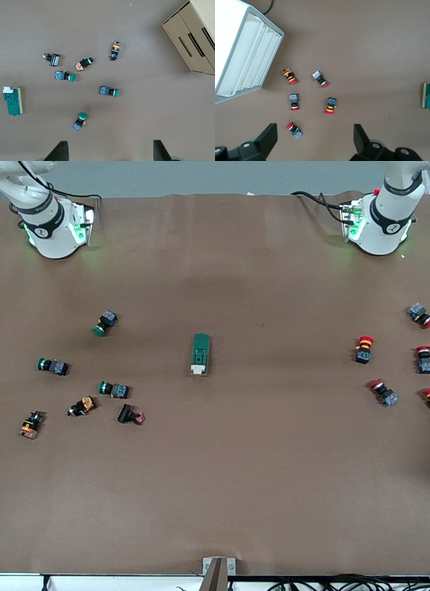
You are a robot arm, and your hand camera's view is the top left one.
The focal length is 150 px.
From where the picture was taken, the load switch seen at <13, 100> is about 619 millimeters away.
